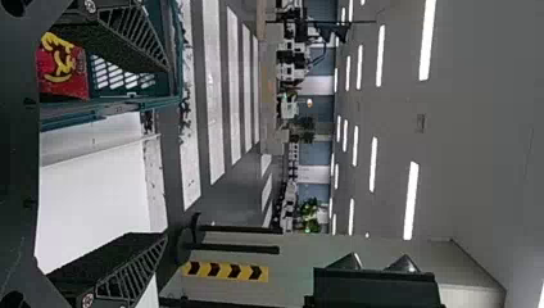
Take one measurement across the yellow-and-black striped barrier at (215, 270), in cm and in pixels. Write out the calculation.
True size ≈ 77.9 cm
Edges: (181, 267), (267, 275)
Apparent size = √((267 - 181)² + (275 - 267)²) = 86 px
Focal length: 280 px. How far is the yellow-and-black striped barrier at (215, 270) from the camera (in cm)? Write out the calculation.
Depth = focal length · true size / apparent size = 280 · 77.9 / 86 = 253.6 cm
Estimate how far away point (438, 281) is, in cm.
226.3
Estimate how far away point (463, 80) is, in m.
2.833
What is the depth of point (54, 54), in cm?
32.2
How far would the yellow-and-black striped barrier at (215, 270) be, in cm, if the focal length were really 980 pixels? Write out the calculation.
Depth = focal length · true size / apparent size = 980 · 77.9 / 86 = 887.7 cm
